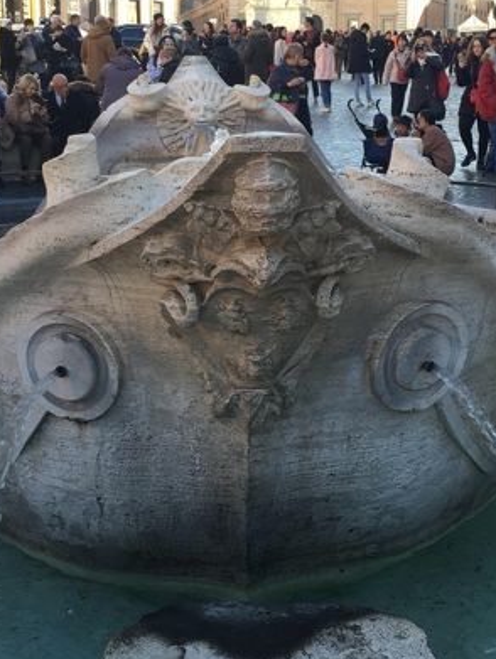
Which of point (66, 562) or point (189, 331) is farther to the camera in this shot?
point (66, 562)

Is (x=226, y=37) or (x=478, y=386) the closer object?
(x=478, y=386)

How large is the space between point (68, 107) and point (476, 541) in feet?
36.1

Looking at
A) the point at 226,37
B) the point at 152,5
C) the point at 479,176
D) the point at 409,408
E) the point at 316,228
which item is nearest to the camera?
the point at 316,228

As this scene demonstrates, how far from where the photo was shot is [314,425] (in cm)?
410

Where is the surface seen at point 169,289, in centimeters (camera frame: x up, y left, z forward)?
(12, 23, 375)

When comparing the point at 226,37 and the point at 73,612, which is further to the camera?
the point at 226,37

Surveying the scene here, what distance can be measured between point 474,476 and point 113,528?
53.3 inches

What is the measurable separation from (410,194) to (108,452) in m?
1.29

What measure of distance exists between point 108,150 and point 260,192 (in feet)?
9.98

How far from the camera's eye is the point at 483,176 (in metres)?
14.6

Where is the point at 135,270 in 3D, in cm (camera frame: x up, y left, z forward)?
(18, 33, 380)

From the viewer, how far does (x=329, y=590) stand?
14.4 ft

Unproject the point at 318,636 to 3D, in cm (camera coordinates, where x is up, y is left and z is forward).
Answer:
(-92, -21, 380)

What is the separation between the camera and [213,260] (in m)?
3.61

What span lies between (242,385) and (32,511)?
1033mm

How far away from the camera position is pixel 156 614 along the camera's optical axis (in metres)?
3.97

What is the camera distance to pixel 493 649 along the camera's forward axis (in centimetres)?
409

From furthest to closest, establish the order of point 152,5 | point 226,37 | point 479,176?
point 152,5 → point 226,37 → point 479,176

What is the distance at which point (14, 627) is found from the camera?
4.25 meters

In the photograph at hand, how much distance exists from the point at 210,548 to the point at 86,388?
0.68 m

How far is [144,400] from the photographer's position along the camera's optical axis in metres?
4.07

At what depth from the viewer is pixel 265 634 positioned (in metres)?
3.83
